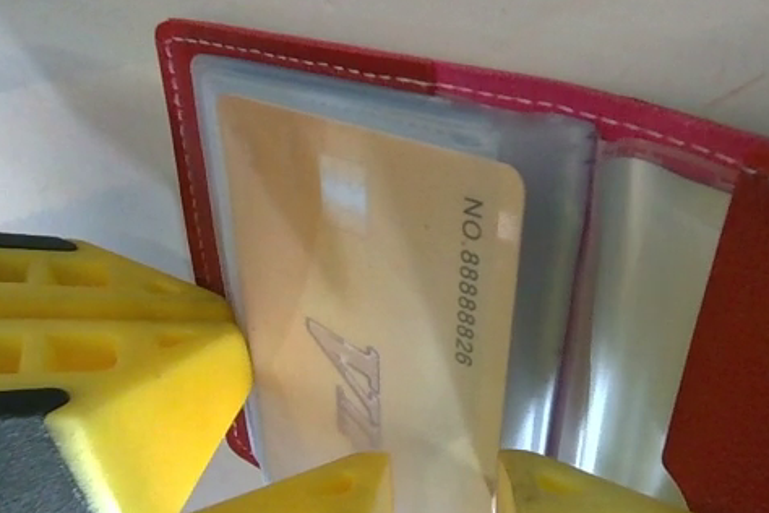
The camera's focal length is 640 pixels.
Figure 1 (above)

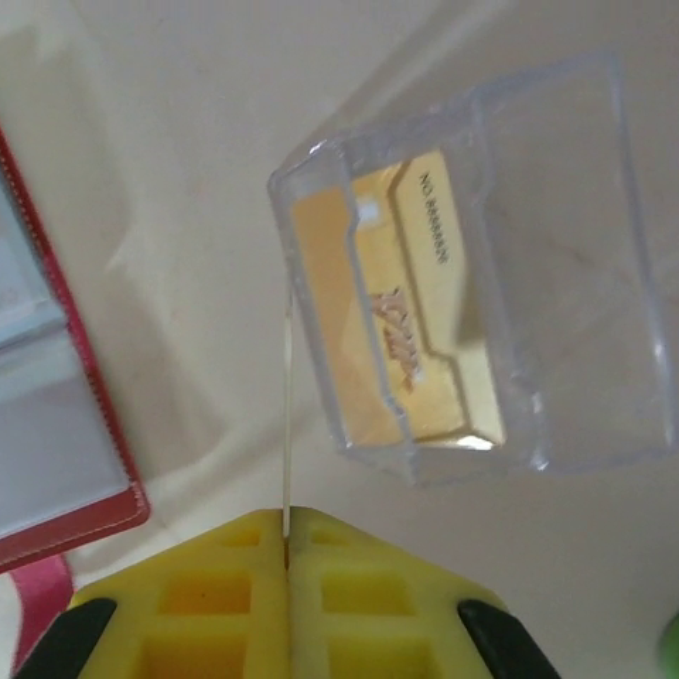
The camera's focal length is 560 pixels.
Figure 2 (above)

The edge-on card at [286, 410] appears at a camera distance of 20.0 centimeters.
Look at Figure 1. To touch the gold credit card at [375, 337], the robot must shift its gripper 1.1 centimeters to the left, 1.9 centimeters up and 1.1 centimeters forward.
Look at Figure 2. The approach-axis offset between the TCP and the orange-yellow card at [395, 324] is 8.6 centimeters.
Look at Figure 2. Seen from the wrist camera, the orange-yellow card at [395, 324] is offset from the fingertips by 3.3 centimeters to the right.
